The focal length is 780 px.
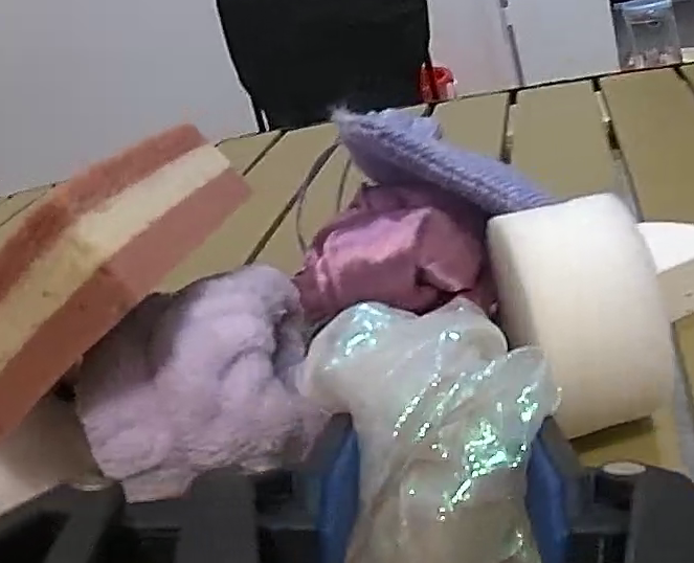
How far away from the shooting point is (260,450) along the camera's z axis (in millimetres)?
187

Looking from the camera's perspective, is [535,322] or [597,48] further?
[597,48]

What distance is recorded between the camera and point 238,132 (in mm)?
1925

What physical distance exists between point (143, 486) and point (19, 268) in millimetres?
62

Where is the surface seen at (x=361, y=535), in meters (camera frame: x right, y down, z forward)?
(0.002, 0.046, 0.135)

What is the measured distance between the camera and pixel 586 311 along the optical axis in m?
0.168

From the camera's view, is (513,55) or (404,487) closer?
(404,487)

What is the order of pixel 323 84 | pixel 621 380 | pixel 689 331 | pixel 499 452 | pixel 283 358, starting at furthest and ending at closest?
pixel 323 84 → pixel 689 331 → pixel 283 358 → pixel 621 380 → pixel 499 452

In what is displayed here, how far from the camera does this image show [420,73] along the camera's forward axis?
1276 millimetres

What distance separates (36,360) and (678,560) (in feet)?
0.496

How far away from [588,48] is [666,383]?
1626 millimetres

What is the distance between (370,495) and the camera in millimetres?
132

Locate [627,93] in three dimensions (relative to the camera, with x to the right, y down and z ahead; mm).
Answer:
(183, -124, 479)

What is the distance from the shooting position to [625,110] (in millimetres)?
449

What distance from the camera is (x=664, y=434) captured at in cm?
19.1

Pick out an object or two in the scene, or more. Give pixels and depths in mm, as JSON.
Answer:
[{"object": "crumpled iridescent wrapper", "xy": [442, 406], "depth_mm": 135}, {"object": "white foam roll", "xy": [588, 312], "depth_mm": 168}, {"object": "lilac fluffy cloth", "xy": [201, 385], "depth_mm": 184}]

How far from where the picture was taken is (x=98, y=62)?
6.331 feet

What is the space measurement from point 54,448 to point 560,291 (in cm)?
14.4
